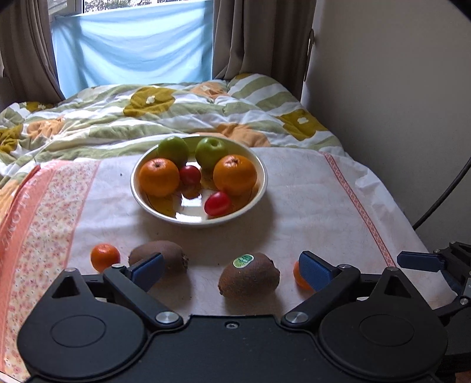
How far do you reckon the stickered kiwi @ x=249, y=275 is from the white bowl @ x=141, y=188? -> From the stickered kiwi to the white bowl it is 7.6 in.
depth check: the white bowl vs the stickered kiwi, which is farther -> Ranking the white bowl and the stickered kiwi by depth, the farther comes out as the white bowl.
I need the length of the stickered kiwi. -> The physical length of the stickered kiwi comes to roughly 2.5 in.
